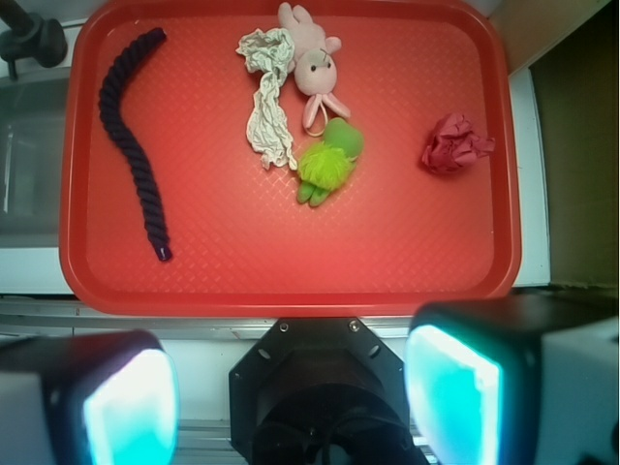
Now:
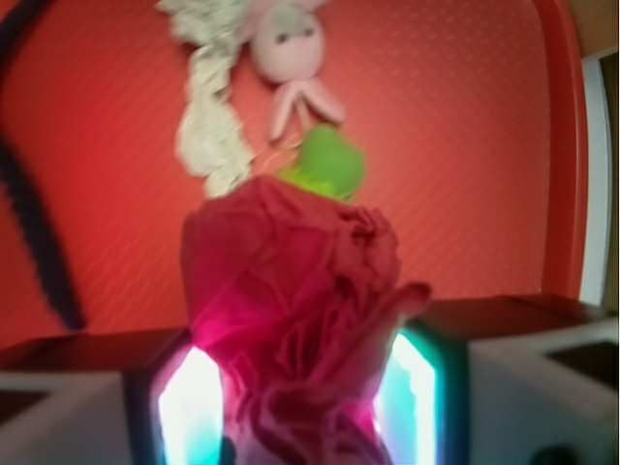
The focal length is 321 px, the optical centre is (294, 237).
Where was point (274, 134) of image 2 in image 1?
[308, 124]
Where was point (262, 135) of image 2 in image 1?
[297, 127]
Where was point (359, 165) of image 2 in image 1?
[360, 139]
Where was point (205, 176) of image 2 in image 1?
[263, 151]
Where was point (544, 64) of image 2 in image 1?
[480, 83]
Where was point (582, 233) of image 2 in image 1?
[514, 187]
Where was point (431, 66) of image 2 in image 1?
[403, 87]
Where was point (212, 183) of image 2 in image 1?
[267, 156]
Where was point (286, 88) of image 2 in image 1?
[314, 98]
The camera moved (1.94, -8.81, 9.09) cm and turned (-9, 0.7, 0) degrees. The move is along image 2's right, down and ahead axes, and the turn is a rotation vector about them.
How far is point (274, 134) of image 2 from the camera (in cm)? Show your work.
In image 1: (308, 124)
Lens distortion: small
Corrected for the turn = (308, 124) rotated by (9, -0.7, 0) degrees = (305, 64)
Disparity in y = 64 - 134 = -70 px
Pixels from centre = 64 - 237 = -173 px
Depth = (focal length * move down - pixels from centre * move ahead) / disparity = (321 * (-8.81) - (-173) * 9.09) / (-70) = (-2828.01 - (-1572.57)) / (-70) = -1255.44 / (-70) = 17.9 cm
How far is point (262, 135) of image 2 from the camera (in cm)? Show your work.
In image 1: (297, 127)
Lens distortion: small
Corrected for the turn = (297, 127) rotated by (9, -0.7, 0) degrees = (293, 67)
Disparity in y = 67 - 135 = -68 px
Pixels from centre = 67 - 237 = -170 px
Depth = (focal length * move down - pixels from centre * move ahead) / disparity = (321 * (-8.81) - (-170) * 9.09) / (-68) = (-2828.01 - (-1545.3)) / (-68) = -1282.71 / (-68) = 18.9 cm
